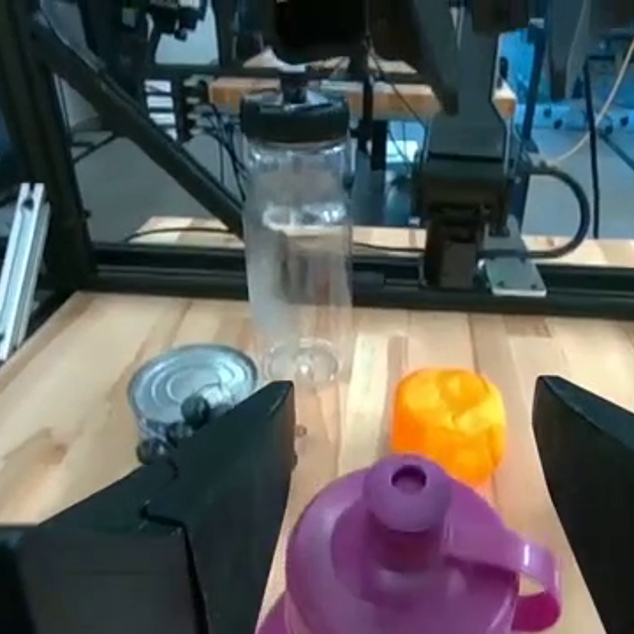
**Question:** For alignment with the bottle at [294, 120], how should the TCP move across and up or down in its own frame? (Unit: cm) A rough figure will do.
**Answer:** The alignment correction needed for the bottle at [294, 120] in the tool frame is 6 cm left and 4 cm up.

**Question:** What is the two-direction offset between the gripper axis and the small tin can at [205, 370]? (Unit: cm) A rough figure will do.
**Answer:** The gripper should go 13 cm left and 12 cm down.

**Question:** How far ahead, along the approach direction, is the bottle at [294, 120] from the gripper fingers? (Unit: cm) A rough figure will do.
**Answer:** 25 cm forward.

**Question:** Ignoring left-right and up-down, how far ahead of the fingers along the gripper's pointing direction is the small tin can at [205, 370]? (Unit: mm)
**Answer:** Estimated 258 mm.

